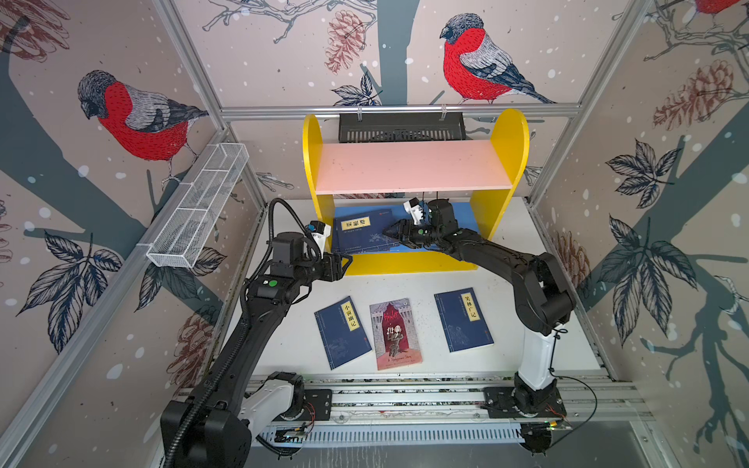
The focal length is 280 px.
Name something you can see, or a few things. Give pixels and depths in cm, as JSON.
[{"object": "red Hamlet book", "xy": [396, 344], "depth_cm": 83.9}, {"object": "black plastic tray", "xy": [364, 130], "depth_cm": 95.5}, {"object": "aluminium base rail", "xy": [370, 401], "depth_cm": 76.1}, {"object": "white wire mesh basket", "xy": [178, 244], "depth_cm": 70.5}]
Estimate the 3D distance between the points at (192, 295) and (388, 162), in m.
0.692
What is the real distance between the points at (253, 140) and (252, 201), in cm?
28.8
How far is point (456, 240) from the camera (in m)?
0.712
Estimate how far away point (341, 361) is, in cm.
80.6
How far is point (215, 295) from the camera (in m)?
0.947
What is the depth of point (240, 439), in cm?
41.0
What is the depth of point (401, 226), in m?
0.819
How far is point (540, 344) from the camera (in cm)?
56.3
